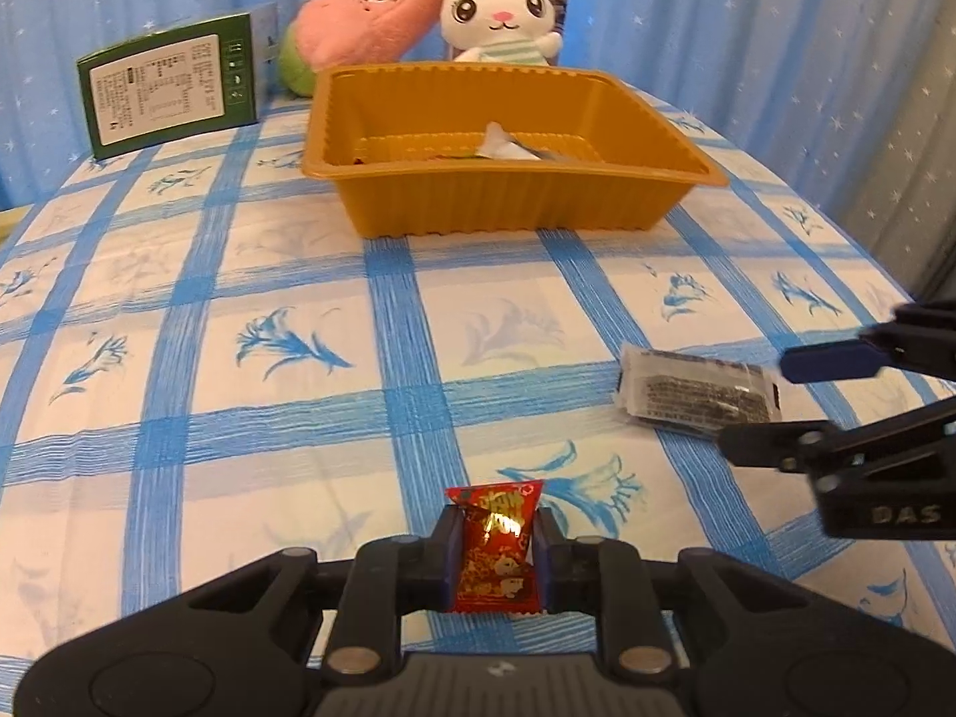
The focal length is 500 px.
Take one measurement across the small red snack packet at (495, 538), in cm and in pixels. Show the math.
Physical span ≈ 4.1 cm
Edges: (495, 484), (495, 613)
Apparent span = 613 - 484 = 129 px
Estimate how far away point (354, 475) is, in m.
0.192
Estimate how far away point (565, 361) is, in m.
0.248
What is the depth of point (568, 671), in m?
0.058
